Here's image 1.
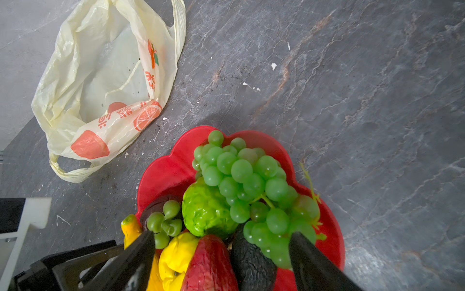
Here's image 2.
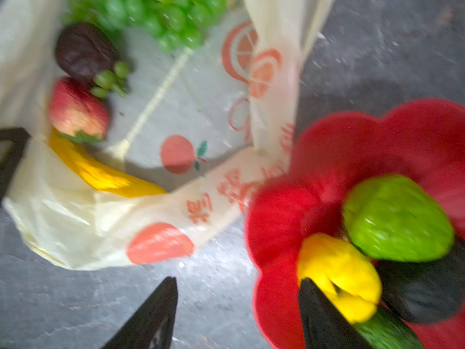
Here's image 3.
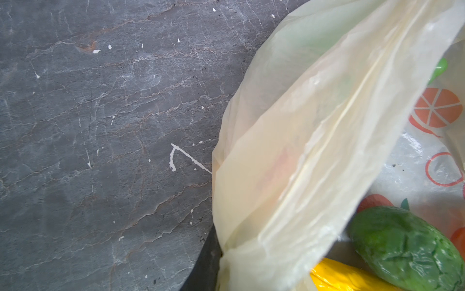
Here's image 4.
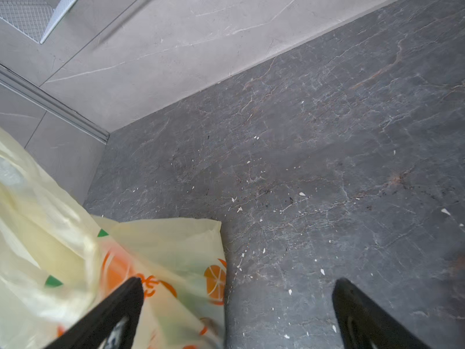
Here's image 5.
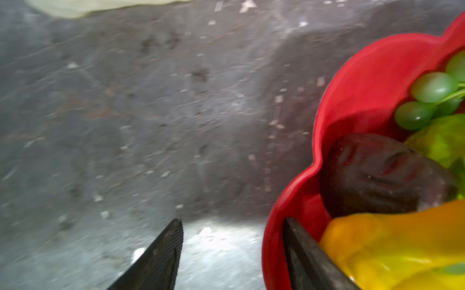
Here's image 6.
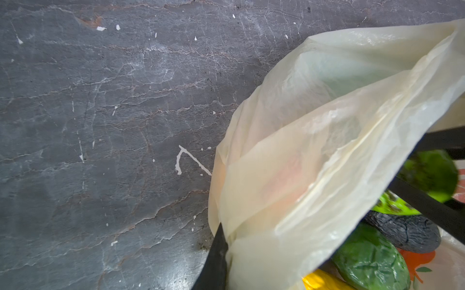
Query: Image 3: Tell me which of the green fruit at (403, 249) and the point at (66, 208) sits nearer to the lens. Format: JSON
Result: {"result": "green fruit at (403, 249)"}
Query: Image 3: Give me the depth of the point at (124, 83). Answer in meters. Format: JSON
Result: {"result_m": 0.18}
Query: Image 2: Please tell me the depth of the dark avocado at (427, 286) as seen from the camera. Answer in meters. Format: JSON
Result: {"result_m": 0.15}
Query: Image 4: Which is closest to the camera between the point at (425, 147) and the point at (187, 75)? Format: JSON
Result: {"result": "point at (425, 147)"}
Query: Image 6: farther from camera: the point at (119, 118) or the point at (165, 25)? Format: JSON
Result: {"result": "point at (165, 25)"}
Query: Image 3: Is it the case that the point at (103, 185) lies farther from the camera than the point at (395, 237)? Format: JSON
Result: {"result": true}
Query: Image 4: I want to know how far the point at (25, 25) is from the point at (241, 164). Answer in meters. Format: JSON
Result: {"result_m": 0.49}
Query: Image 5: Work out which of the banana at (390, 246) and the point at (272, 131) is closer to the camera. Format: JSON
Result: {"result": "banana at (390, 246)"}
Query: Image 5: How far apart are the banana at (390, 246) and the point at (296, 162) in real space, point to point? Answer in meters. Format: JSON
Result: {"result_m": 0.07}
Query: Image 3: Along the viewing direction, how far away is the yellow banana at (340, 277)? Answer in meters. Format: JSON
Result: {"result_m": 0.12}
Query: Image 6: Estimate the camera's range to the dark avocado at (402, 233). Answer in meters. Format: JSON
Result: {"result_m": 0.17}
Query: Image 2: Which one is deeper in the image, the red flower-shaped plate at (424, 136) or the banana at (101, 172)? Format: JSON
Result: {"result": "banana"}
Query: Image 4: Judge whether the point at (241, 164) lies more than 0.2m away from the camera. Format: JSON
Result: {"result": true}
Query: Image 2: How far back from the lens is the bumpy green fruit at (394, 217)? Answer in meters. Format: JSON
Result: {"result_m": 0.14}
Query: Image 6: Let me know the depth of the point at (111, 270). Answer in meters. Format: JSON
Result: {"result_m": 0.13}
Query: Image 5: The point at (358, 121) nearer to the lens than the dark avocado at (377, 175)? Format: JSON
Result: {"result": false}
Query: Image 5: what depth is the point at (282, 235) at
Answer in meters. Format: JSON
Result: {"result_m": 0.09}
